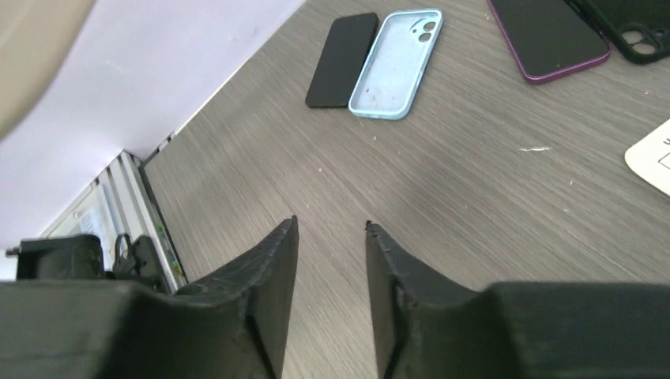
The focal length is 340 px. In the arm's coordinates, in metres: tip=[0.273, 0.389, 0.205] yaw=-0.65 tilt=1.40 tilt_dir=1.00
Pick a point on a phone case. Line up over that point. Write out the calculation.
Phone case: at (389, 79)
Spot straight below the gripper: (425, 303)
Error right in the picture ≈ -0.005 m
Error up in the picture ≈ 0.255 m
Picture right, in the arm's axes = (cos(yaw), sin(yaw)) = (cos(-0.65), sin(-0.65)) = (0.796, -0.605)
Picture up, in the arm's axes = (-sin(yaw), cos(yaw)) = (0.605, 0.796)
Move = error right · picture right + error up · picture up = -0.005 · (0.796, -0.605) + 0.255 · (0.605, 0.796) = (0.150, 0.206) m
New position = tip + move = (0.273, 0.389) + (0.150, 0.206) = (0.423, 0.595) m
Distance to move = √(0.150² + 0.206²) = 0.255 m
Lined up before the move (within 0.02 m)? 0.255 ≥ 0.02, so no
